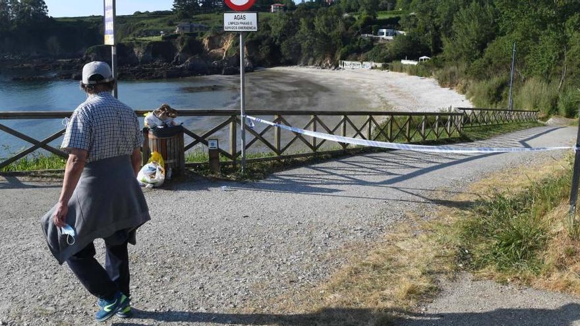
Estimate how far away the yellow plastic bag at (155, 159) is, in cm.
784.4
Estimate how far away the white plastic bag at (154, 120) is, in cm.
792.2
